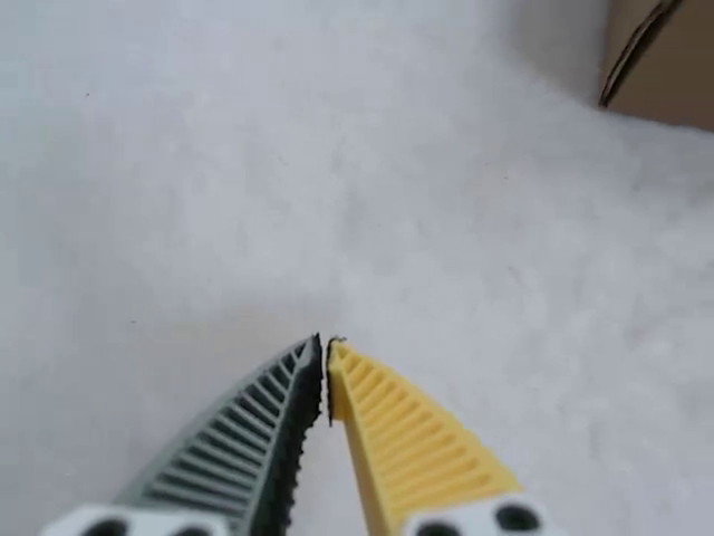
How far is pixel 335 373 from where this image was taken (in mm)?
119

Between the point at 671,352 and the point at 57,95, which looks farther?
the point at 57,95

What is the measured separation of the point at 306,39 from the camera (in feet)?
0.62

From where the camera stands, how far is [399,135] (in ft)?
0.57

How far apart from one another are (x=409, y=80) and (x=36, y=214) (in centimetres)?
14.0

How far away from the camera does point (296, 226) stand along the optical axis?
0.17m

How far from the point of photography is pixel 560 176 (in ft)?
0.54

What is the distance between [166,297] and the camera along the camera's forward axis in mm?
164

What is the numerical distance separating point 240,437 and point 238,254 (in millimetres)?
82

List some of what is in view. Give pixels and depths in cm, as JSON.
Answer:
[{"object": "cardboard box", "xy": [658, 67], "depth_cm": 14.9}]

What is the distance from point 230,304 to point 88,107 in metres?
0.10

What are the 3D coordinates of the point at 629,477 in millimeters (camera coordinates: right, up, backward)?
(75, -57, -139)

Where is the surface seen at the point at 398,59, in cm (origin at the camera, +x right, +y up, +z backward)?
(1.5, 7.6, -18.4)

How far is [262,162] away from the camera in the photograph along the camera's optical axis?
0.18 meters

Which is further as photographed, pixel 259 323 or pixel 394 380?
pixel 259 323

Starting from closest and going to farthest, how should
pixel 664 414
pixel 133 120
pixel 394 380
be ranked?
pixel 394 380, pixel 664 414, pixel 133 120

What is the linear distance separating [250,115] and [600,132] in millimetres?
121

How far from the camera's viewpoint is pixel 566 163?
16.7cm
